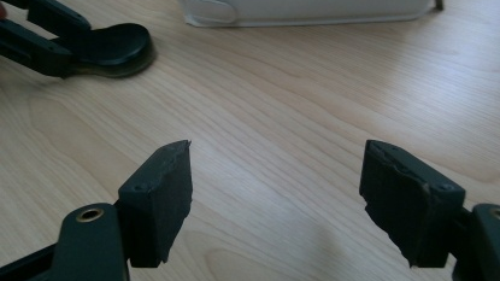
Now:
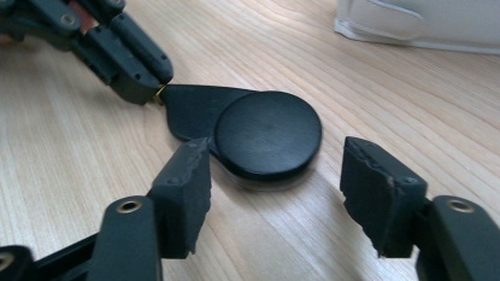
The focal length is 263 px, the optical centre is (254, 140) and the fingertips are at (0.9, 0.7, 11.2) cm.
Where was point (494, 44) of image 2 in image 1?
[288, 18]
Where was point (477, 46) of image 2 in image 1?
[280, 21]
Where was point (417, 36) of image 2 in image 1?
[235, 19]
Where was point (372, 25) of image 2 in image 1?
[205, 15]
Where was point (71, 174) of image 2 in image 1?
out of view
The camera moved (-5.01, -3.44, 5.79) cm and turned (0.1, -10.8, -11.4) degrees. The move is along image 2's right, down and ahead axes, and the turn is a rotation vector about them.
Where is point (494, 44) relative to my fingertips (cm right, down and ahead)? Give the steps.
Match in image 1: (288, 18)
Lens distortion: small
Without the rotation = (288, 18) rotated by (-0.1, 10.8, 11.4) degrees = (365, 27)
Shift in x = 365 - 494 = -129 px
Pixels from centre = 365 - 254 = 111 px
Depth = (focal length * move right - pixels from centre * move ahead) / shift = (263 * (-5.01) - 111 * 5.79) / (-129) = (-1317.63 - 642.69) / (-129) = -1960.32 / (-129) = 15.2 cm
Right of the camera = (x - centre x) * depth / focal length = (494 - 254) * 15.2 / 263 = 13.9 cm
Down from the camera = (y - centre y) * depth / focal length = (44 - 140) * 15.2 / 263 = -5.5 cm
From the fingertips = (right, down, depth) - fingertips = (13.9, -5.5, 15.2) - (0.9, 0.7, 11.2) = (13.0, -6.2, 4.0) cm
Would closing now pinch that exact spot? no
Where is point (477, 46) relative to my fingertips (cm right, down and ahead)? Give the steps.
Match in image 1: (280, 21)
Lens distortion: small
Without the rotation = (280, 21) rotated by (-0.1, 10.8, 11.4) degrees = (356, 29)
Shift in x = 356 - 477 = -121 px
Pixels from centre = 356 - 254 = 102 px
Depth = (focal length * move right - pixels from centre * move ahead) / shift = (263 * (-5.01) - 102 * 5.79) / (-121) = (-1317.63 - 590.58) / (-121) = -1908.21 / (-121) = 15.8 cm
Right of the camera = (x - centre x) * depth / focal length = (477 - 254) * 15.8 / 263 = 13.4 cm
Down from the camera = (y - centre y) * depth / focal length = (46 - 140) * 15.8 / 263 = -5.6 cm
From the fingertips = (right, down, depth) - fingertips = (13.4, -5.6, 15.8) - (0.9, 0.7, 11.2) = (12.5, -6.3, 4.6) cm
Would closing now pinch that exact spot? no
